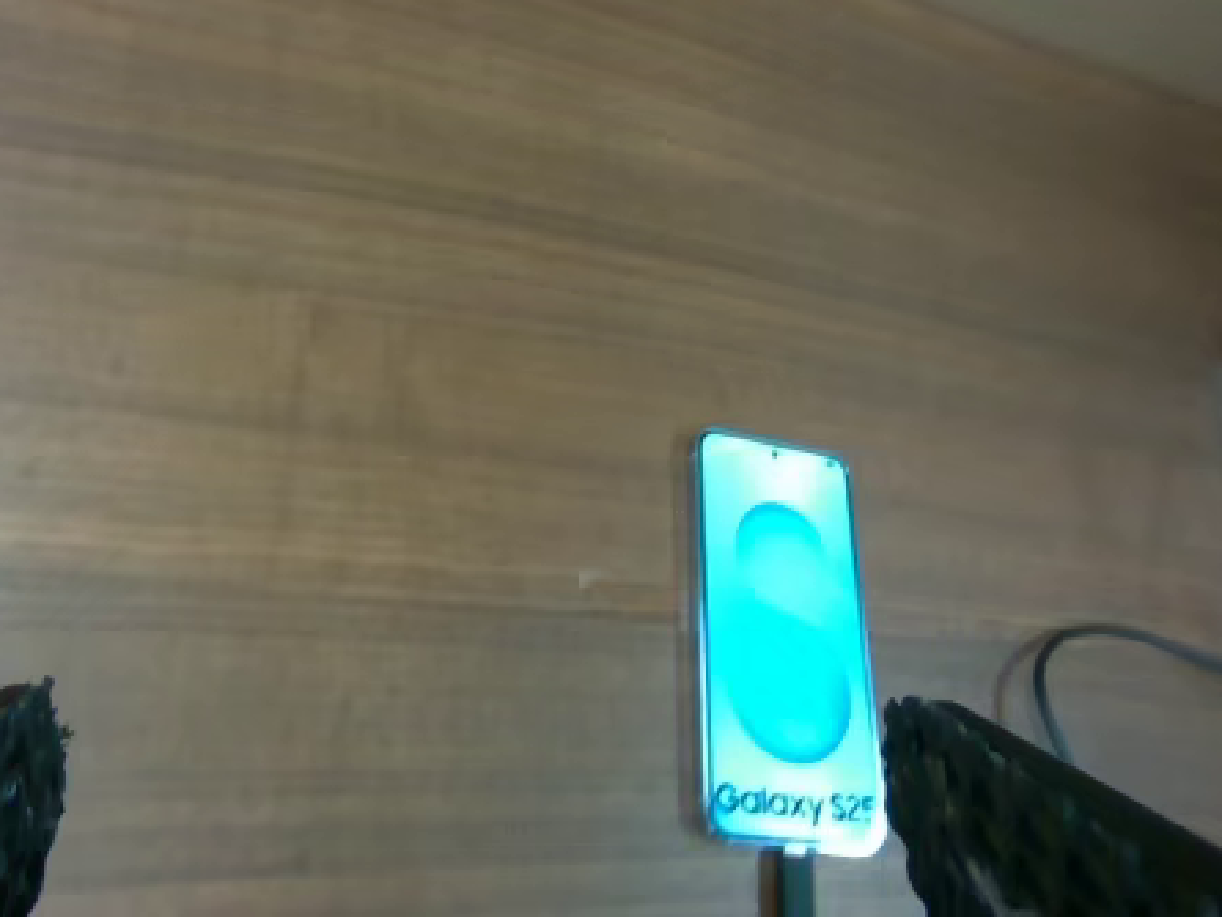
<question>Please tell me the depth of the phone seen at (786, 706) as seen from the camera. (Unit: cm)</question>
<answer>Maybe 31.6 cm.</answer>
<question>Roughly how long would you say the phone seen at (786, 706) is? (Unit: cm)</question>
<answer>It measures roughly 14.8 cm.</answer>
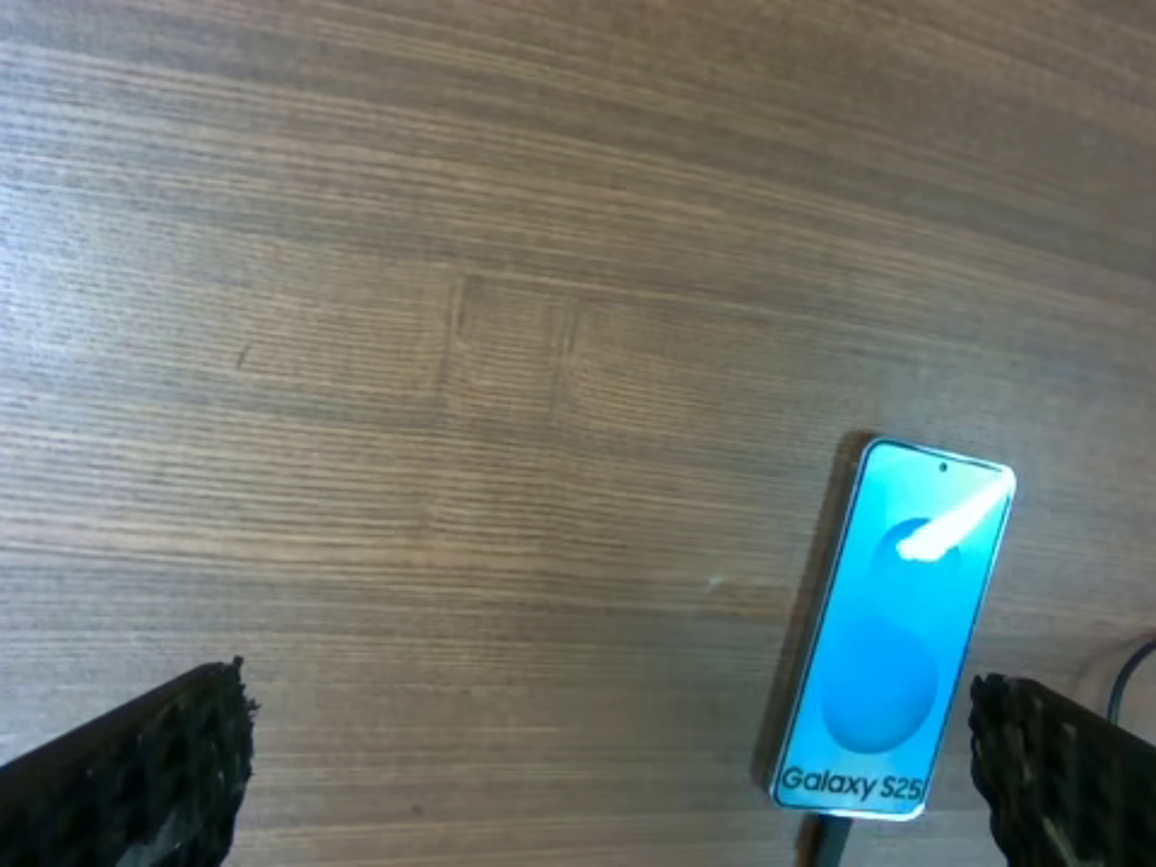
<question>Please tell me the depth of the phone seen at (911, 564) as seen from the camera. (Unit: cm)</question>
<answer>Maybe 29.7 cm.</answer>
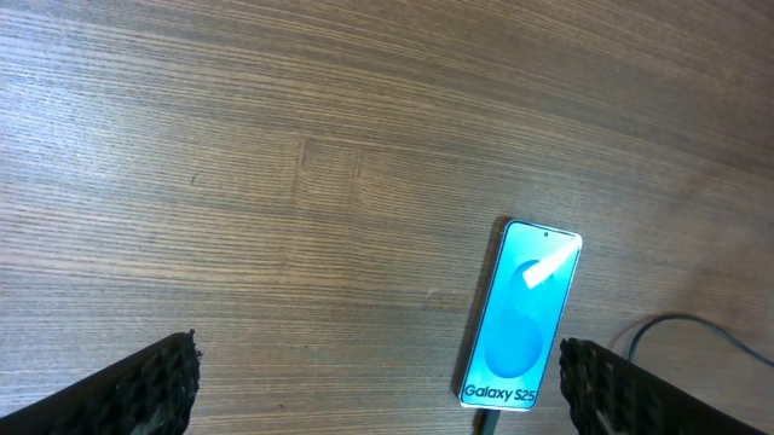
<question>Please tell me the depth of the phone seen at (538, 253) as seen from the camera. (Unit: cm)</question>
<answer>Maybe 29.5 cm.</answer>
